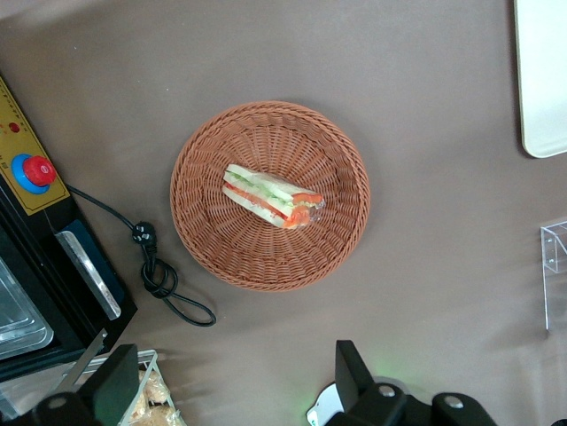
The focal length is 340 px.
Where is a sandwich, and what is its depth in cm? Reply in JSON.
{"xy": [270, 196], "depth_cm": 46.2}
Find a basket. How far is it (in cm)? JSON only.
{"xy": [221, 244], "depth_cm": 55.9}
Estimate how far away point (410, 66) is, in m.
0.497
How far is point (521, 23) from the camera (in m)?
0.476
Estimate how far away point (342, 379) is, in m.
0.136
